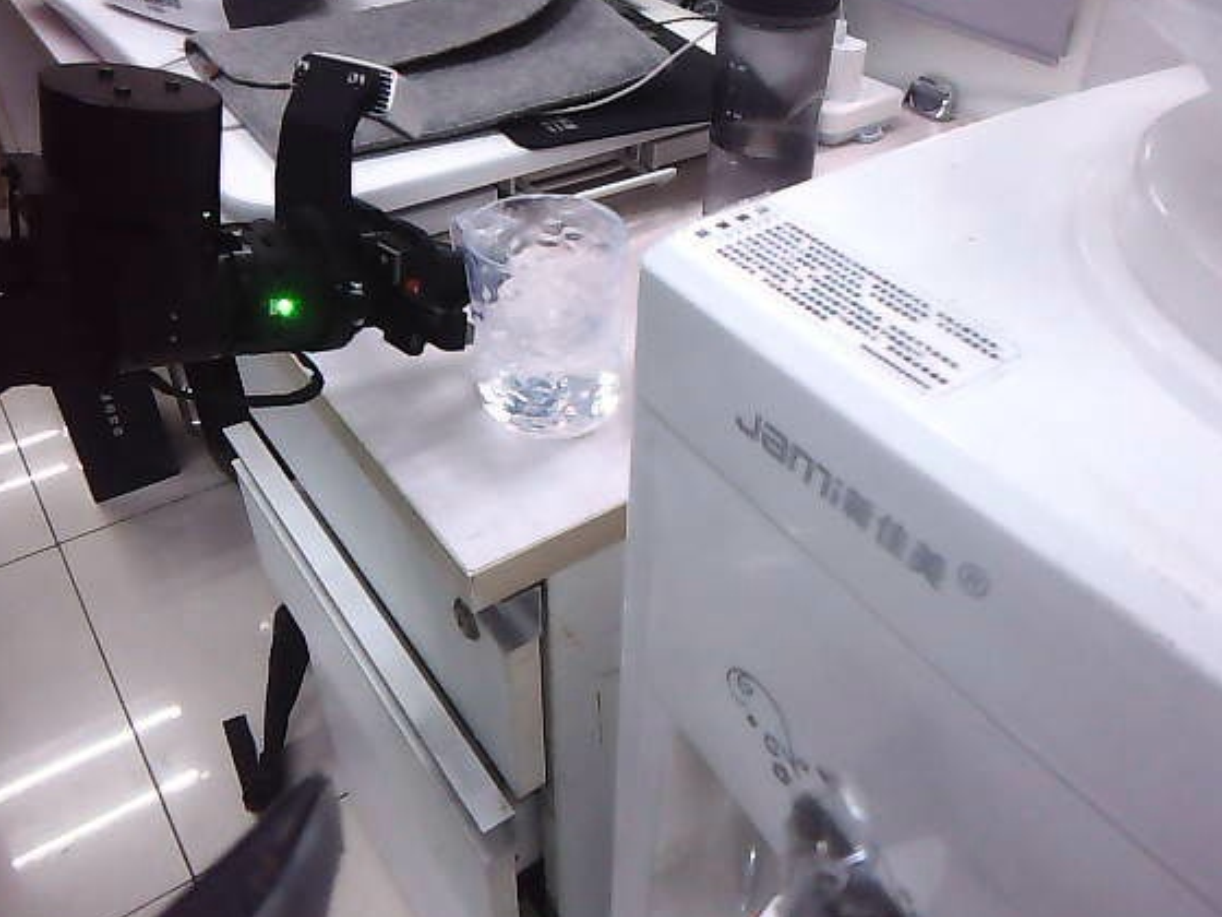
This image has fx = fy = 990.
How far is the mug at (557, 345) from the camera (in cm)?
48.1
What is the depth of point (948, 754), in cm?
20.1
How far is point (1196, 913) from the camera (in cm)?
16.2
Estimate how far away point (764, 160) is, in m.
0.62
